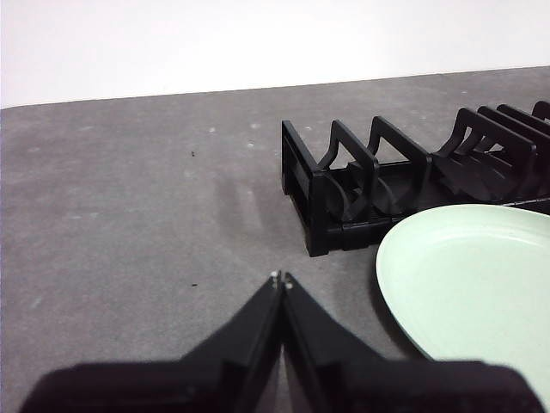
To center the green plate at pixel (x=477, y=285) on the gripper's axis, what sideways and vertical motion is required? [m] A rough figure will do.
Shift 0.15 m to the right and 0.09 m down.

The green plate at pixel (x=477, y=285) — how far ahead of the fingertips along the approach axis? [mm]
Roughly 144 mm.

